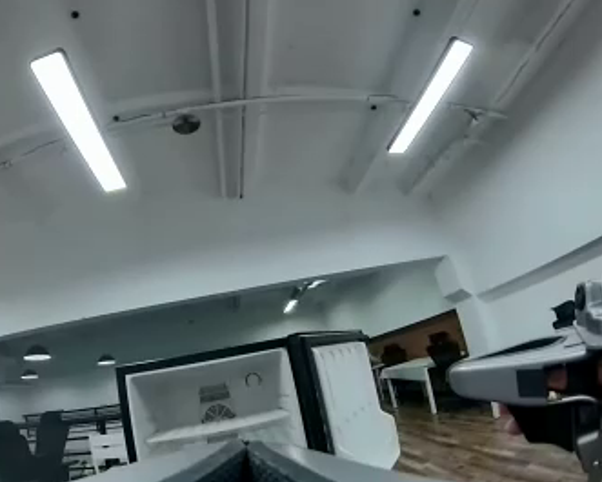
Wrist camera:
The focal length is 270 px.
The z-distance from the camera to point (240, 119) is 252 cm.
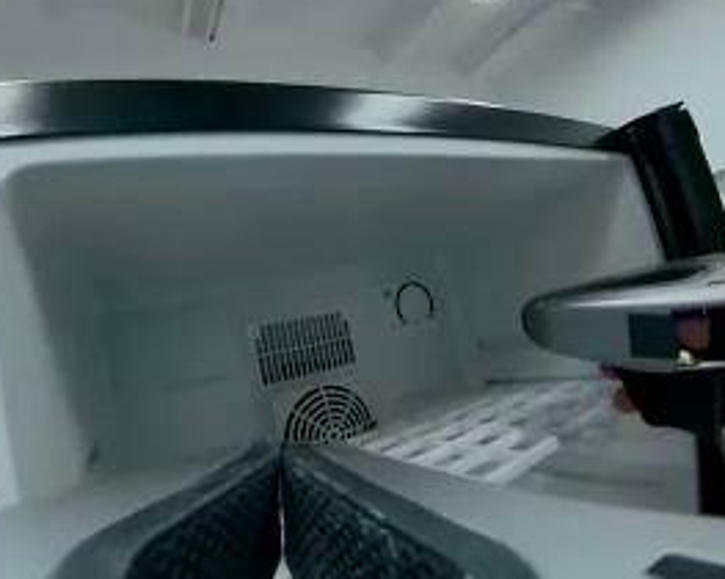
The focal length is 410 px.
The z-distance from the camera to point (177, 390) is 28 cm.
